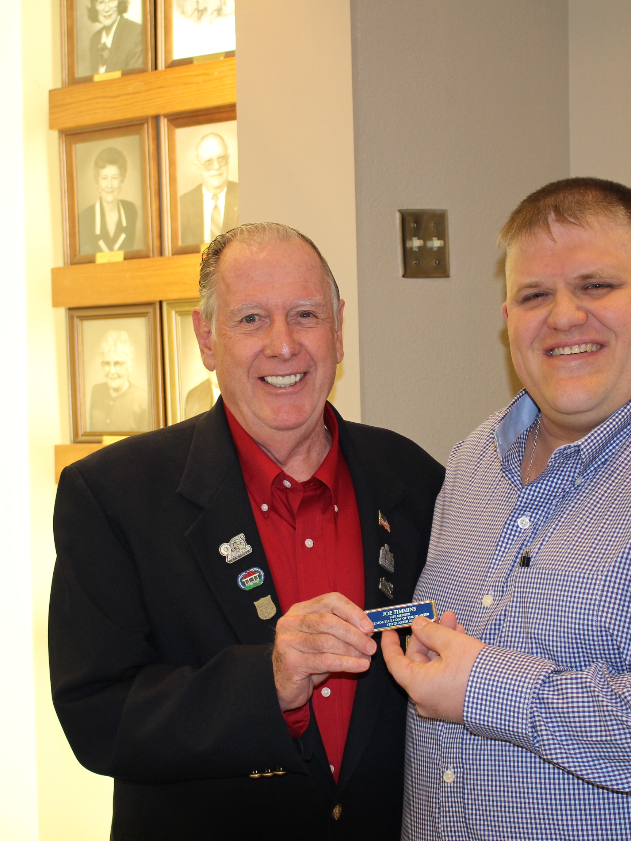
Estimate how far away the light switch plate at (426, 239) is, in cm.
282.4
